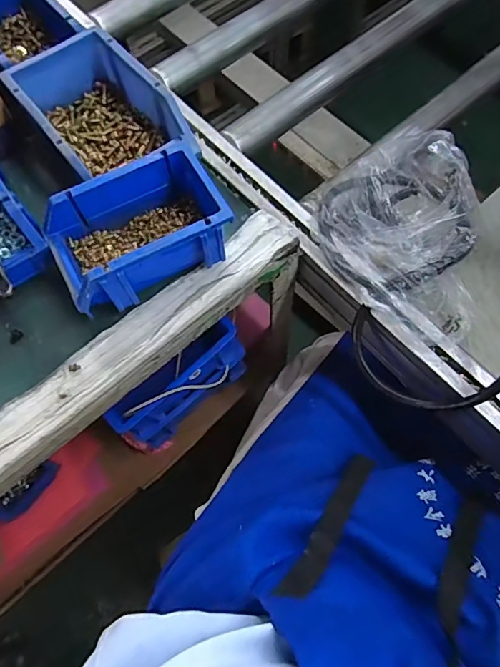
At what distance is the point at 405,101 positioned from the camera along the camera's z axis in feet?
4.819

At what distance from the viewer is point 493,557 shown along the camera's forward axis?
0.468m

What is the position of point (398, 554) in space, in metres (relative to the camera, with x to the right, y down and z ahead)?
(0.144, 0.215, 0.452)

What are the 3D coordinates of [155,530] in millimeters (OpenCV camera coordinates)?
(-214, 448, 1076)

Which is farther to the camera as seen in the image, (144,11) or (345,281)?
(144,11)

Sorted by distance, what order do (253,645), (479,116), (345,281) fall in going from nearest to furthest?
(253,645) < (345,281) < (479,116)

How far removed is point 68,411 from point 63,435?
2.7 cm

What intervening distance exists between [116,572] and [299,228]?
2.982 ft

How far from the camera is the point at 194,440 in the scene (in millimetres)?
773

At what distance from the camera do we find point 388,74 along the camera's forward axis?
1.429 m

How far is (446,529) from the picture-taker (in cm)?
48.6

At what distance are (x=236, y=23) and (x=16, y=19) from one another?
0.951 feet

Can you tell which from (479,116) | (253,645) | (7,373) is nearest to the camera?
(253,645)

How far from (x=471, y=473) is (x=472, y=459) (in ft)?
0.050

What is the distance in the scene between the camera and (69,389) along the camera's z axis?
16.79 inches

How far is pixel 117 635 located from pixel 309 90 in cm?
63.2

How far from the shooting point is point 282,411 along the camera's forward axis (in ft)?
1.882

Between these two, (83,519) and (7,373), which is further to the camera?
(83,519)

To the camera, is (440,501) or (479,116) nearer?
(440,501)

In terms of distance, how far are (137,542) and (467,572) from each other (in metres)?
0.808

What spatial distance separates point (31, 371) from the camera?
1.436 feet

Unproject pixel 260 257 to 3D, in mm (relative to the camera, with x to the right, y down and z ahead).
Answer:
(11, -79, 471)

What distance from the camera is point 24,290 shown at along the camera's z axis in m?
0.464
